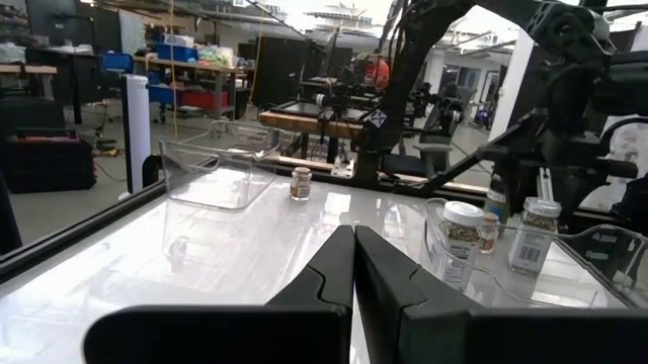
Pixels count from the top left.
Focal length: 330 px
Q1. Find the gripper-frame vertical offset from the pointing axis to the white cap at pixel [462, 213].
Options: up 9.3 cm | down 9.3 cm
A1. down 9.3 cm

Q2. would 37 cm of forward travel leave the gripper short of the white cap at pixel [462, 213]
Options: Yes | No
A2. No

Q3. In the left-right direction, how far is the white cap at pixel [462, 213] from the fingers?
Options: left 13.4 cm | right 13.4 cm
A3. right 13.4 cm

